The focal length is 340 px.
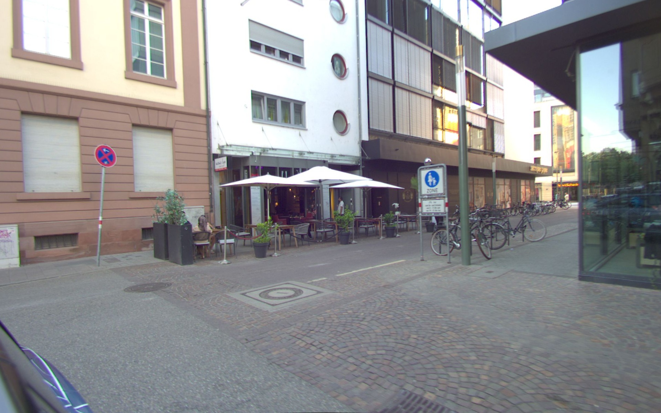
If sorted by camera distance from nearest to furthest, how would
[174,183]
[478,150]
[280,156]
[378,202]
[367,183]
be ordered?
[174,183], [367,183], [280,156], [378,202], [478,150]

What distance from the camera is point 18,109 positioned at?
30.4 feet

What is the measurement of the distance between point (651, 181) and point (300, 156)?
12.5 metres

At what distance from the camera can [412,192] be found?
21966 mm

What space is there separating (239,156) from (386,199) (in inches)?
385

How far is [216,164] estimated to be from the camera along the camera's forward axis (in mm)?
12875

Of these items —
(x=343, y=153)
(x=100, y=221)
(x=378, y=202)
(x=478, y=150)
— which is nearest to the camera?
(x=100, y=221)

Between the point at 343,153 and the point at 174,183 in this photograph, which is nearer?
the point at 174,183

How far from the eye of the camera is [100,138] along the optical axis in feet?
34.5

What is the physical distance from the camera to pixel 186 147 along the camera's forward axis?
12.3 meters

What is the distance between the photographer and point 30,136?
9.56 m

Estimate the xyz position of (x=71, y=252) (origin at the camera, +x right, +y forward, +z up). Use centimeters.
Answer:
(-737, 996, -132)

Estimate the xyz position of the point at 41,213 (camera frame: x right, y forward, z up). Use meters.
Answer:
(-7.90, 9.55, -0.21)

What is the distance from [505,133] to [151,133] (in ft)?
103

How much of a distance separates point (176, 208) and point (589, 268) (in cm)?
883

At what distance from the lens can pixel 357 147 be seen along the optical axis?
733 inches

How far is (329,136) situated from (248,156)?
15.5 feet

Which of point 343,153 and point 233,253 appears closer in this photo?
point 233,253

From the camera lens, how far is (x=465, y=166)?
23.4ft

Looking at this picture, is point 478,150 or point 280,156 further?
point 478,150

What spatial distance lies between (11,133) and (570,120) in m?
71.1

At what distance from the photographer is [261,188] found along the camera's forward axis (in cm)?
1447

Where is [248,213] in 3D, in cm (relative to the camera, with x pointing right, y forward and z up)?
(-330, 1481, -35)
